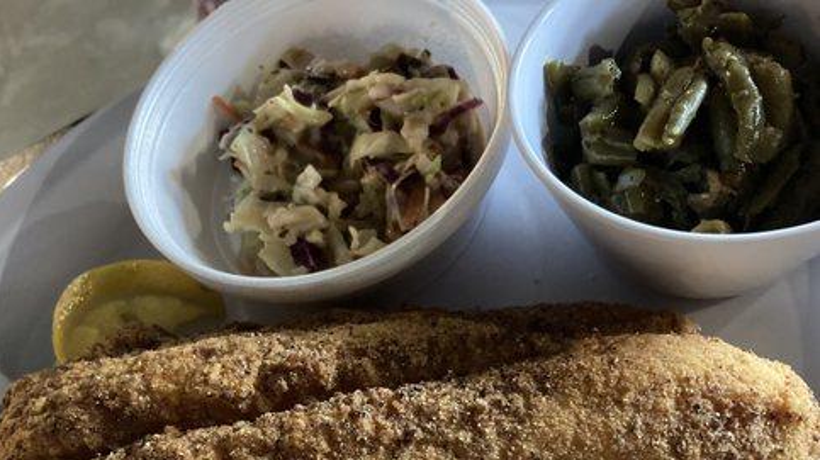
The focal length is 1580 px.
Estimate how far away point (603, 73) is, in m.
0.380
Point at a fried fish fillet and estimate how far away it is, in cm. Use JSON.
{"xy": [269, 375], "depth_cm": 37.2}
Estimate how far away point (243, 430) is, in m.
0.358
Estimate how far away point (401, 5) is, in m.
0.441
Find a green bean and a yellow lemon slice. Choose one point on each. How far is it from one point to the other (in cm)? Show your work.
Green bean: pixel (739, 94), depth ≈ 36.8 cm
Yellow lemon slice: pixel (126, 304), depth ≈ 43.0 cm
Offset in the image plane ≈ 16.0 cm
Depth offset = 43.0 - 36.8 = 6.2 cm
Distance = √(offset in the image plane² + depth offset²) = √(16.0² + 6.2²) = 17.2 cm
